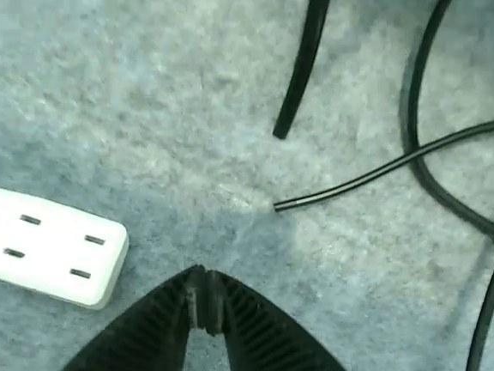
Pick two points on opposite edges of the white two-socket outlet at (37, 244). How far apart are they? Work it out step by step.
True size ≈ 3.1 cm
Opposite edges: (24, 287), (51, 201)
Size in pixels = sqrt((51 - 24)^2 + (287 - 201)^2) = 90 px
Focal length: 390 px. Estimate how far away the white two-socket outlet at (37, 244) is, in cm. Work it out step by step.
Distance from the camera = focal length * true size / size in pixels = 390 * 3.1 / 90 = 13.4 cm
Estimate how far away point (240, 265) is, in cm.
15.6
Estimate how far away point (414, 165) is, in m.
0.141
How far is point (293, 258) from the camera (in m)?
0.155
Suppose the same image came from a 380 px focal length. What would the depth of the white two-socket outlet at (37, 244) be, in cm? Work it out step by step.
Distance from the camera = focal length * true size / size in pixels = 380 * 3.1 / 90 = 13.1 cm
